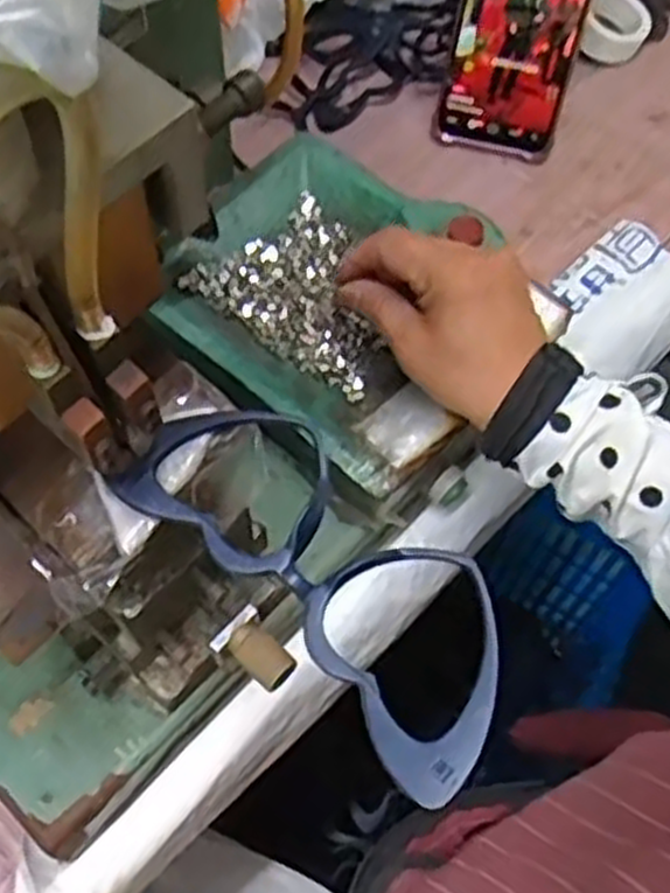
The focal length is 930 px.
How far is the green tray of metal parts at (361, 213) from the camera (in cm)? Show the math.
Endpoints: (297, 135), (384, 495)
Real size ~ 19.7 cm
Apparent size = sqrt((384 - 297)**2 + (495 - 135)**2) = 370 px
Depth = focal length * real size / apparent size = 930 * 19.7 / 370 = 49.5 cm
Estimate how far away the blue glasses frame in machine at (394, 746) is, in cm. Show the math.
Endpoints: (166, 422), (484, 750)
Real size ~ 14.2 cm
Apparent size = sqrt((484 - 166)**2 + (750 - 422)**2) = 457 px
Depth = focal length * real size / apparent size = 930 * 14.2 / 457 = 28.9 cm
